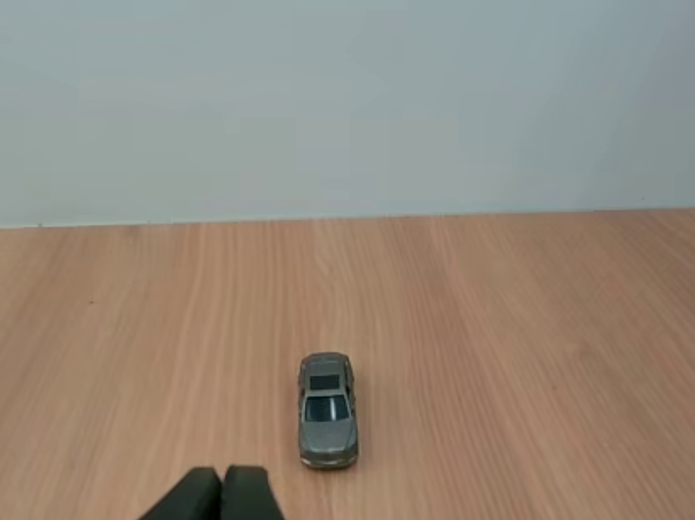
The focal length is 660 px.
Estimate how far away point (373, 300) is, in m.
0.395
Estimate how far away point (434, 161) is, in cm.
46.2
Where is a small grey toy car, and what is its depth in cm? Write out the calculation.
Location: (326, 380)
Endpoints: (299, 410), (355, 410)
Size in the image = 355 − 299 = 56 px
Real size ≈ 2.5 cm
Depth = focal length × real size ÷ size in the image = 660 × 2.5 ÷ 56 = 29.5 cm
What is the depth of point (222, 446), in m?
0.301
